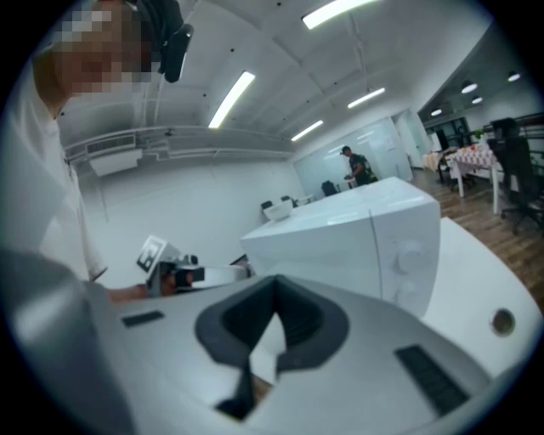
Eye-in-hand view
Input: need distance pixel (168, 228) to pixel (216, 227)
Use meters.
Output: 1.09
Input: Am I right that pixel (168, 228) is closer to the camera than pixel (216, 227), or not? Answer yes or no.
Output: yes
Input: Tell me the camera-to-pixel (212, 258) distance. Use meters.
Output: 2.71
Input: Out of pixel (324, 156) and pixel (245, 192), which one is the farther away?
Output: pixel (324, 156)
